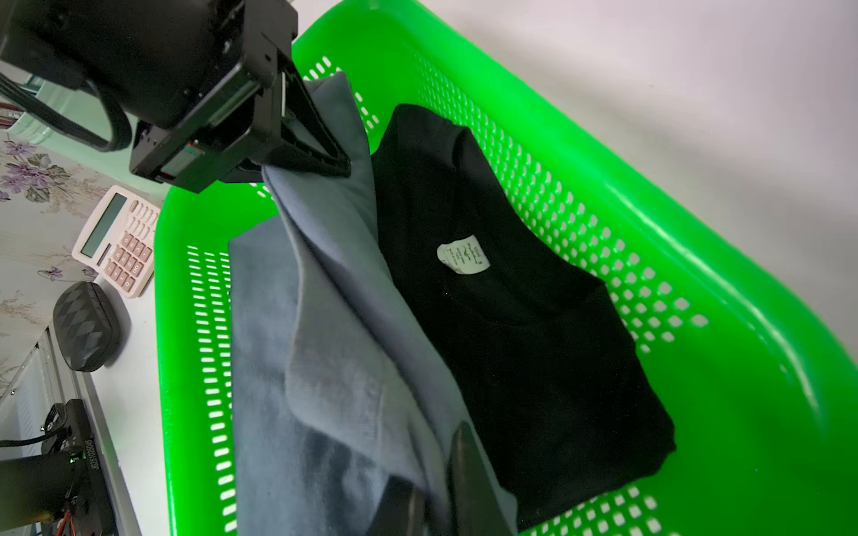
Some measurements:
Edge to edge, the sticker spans 2.9 cm.
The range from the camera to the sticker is 21.4 cm.
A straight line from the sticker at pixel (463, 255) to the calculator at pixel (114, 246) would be 53.9 cm long.
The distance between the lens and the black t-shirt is 18.0 cm.
